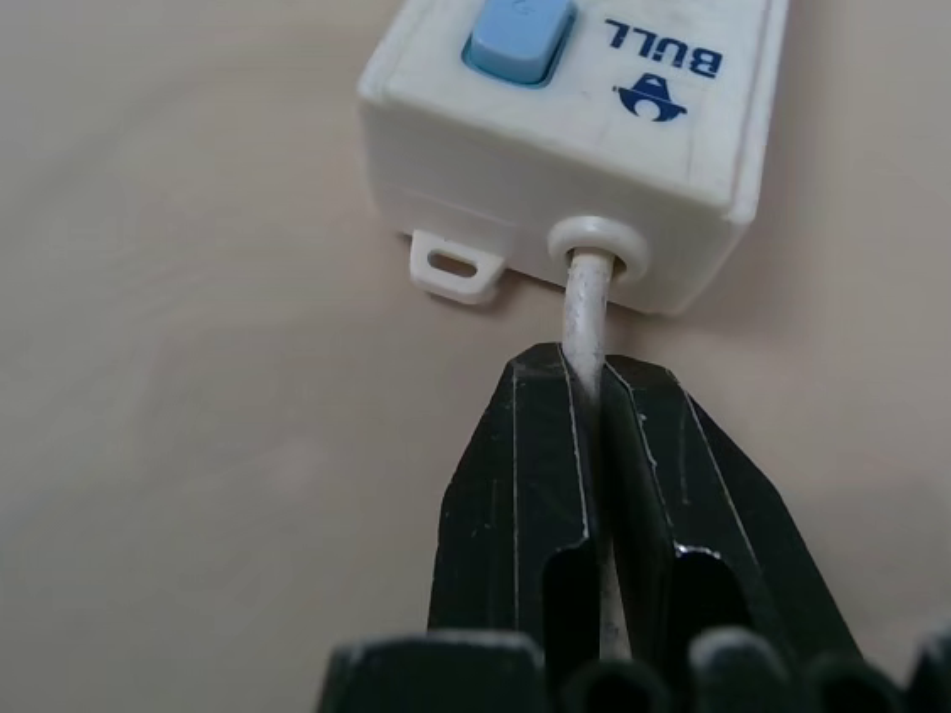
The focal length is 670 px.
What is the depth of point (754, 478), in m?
0.068
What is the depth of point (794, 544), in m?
0.063
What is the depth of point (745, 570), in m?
0.059
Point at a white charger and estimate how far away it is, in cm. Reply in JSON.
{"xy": [566, 88], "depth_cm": 9.6}
